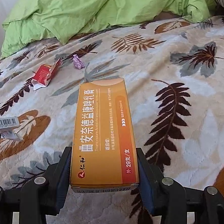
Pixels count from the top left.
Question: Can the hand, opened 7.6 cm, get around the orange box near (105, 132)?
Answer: yes

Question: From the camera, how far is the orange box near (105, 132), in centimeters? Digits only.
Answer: 11.5

